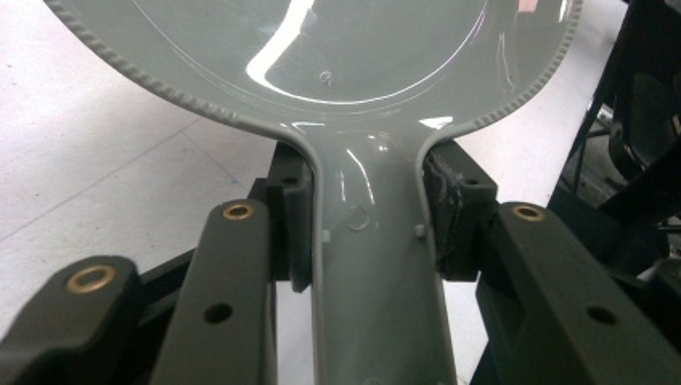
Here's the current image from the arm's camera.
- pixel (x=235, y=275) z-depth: 6.0 centimetres
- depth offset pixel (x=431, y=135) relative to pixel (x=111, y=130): -7.5 centimetres
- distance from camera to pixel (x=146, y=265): 15.2 centimetres
